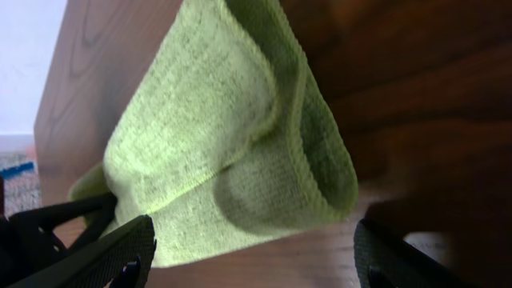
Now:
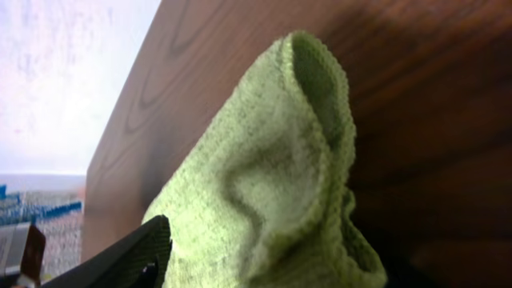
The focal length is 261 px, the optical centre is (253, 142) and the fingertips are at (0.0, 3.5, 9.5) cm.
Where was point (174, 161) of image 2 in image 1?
[127, 93]
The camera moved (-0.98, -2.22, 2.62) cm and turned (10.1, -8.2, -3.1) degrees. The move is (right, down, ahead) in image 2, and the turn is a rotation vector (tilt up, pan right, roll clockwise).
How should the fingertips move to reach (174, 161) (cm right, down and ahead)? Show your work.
Same point in image 1: (127, 93)
Lens distortion: small
Corrected for the turn = (127, 93) rotated by (-10.1, 8.2, 3.1) degrees = (174, 136)
Parallax in y = 136 - 161 = -25 px
Pixels from centre = 136 - 142 = -6 px
Depth = (focal length * move down - pixels from centre * move ahead) / parallax = (261 * (-2.22) - (-6) * 2.62) / (-25) = (-579.42 - (-15.72)) / (-25) = -563.7 / (-25) = 22.5 cm
Right of the camera = (x - centre x) * depth / focal length = (174 - 253) * 22.5 / 261 = -6.8 cm
Down from the camera = (y - centre y) * depth / focal length = (161 - 142) * 22.5 / 261 = 1.6 cm
Offset = (right, down, depth) - fingertips = (-6.8, 1.6, 22.5) - (0.0, 3.5, 9.5) = (-6.8, -1.9, 13.0) cm
Would closing now pinch that exact spot? no
